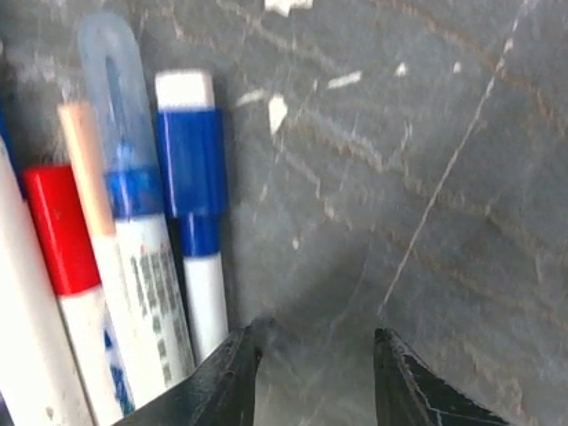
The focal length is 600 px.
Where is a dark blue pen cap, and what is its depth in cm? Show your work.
Pixel: (192, 155)
Edge pixels: (184, 70), (199, 256)
Size in pixels = sqrt((199 - 184)**2 + (256 - 70)**2) = 187 px
Real size ~ 4.1 cm
Depth = focal length * real size / size in pixels = 600 * 4.1 / 187 = 13.2 cm
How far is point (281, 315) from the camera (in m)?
0.153
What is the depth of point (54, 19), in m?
0.134
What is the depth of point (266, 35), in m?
0.135
